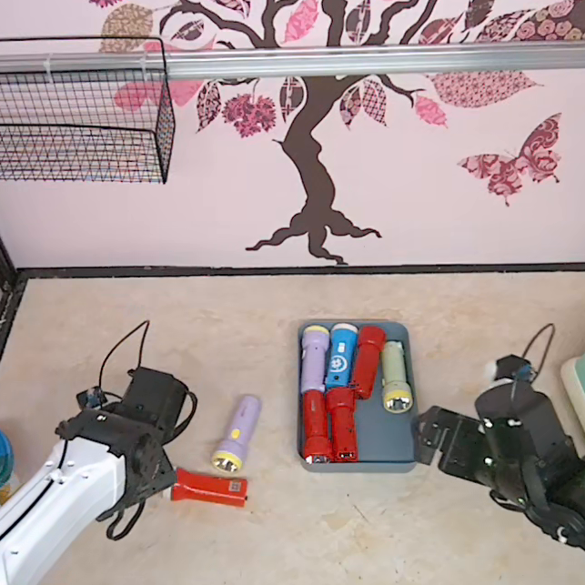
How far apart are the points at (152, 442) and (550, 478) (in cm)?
37.6
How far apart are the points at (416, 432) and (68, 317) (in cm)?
68.5
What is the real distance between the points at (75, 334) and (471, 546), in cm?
73.3
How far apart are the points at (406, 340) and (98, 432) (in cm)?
61.0
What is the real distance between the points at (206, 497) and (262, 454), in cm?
10.4
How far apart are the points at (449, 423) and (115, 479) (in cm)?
36.4
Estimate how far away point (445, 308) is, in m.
1.184
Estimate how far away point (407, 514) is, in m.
0.935
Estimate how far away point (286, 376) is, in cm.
109.0
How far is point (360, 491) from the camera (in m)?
0.957
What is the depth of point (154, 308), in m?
1.189
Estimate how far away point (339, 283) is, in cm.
122.8
